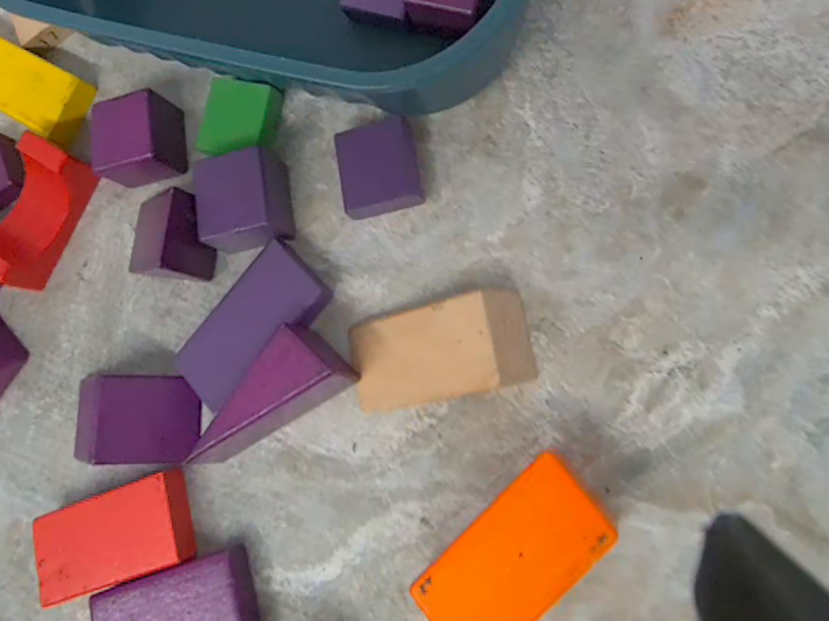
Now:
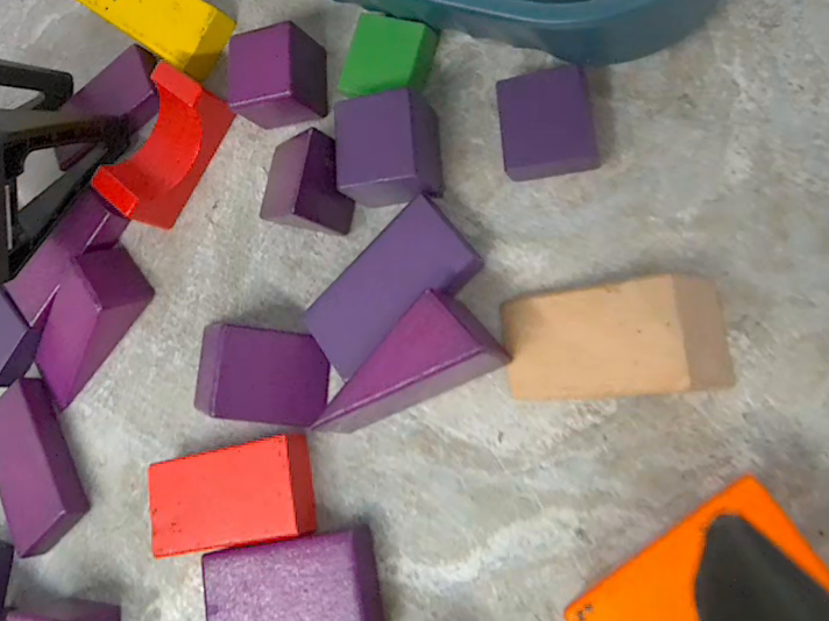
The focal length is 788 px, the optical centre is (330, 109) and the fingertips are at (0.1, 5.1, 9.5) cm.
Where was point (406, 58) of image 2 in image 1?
[256, 117]
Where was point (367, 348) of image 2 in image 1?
[233, 382]
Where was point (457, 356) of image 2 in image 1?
[312, 380]
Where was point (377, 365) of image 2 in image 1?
[242, 397]
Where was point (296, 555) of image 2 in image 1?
[178, 581]
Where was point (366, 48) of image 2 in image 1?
[219, 109]
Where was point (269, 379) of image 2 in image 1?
[145, 422]
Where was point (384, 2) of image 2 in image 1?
[232, 70]
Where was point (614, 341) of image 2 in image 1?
[440, 352]
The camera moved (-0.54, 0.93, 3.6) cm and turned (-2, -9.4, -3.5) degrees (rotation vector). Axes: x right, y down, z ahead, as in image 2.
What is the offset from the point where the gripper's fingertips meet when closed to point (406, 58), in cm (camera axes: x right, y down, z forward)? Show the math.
Same point in image 1: (256, 117)
Lens distortion: small, but non-square pixels can throw off triangulation
Estimated depth ≈ 29.5 cm
Right of the camera = (x - centre x) · depth / focal length = (406 - 330) · 29.5 / 788 = 2.8 cm
Down from the camera = (y - centre y) · depth / focal length = (58 - 109) · 29.5 / 788 = -1.9 cm
From the fingertips = (right, down, depth) - fingertips = (2.8, -1.9, 29.5) - (0.1, 5.1, 9.5) = (2.7, -7.0, 20.0) cm
Between the fingers? no
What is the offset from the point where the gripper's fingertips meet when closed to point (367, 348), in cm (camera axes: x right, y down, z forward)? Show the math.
Same point in image 1: (233, 382)
Lens distortion: small, but non-square pixels can throw off triangulation
Estimated depth ≈ 27.4 cm
Right of the camera ≈ 1.3 cm
Down from the camera ≈ 7.8 cm
From the fingertips = (right, down, depth) - fingertips = (1.3, 7.8, 27.4) - (0.1, 5.1, 9.5) = (1.2, 2.7, 17.9) cm
Between the fingers? no
